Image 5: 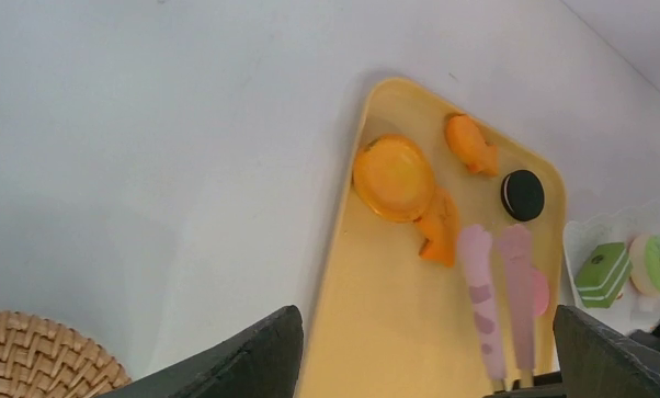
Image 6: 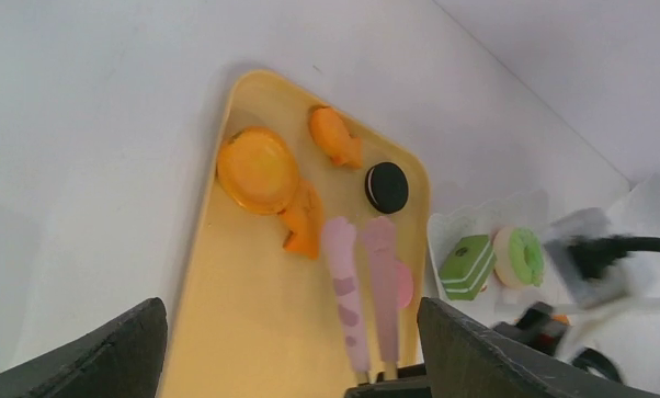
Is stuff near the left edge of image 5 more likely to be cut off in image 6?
yes

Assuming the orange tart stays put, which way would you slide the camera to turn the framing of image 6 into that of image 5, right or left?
left

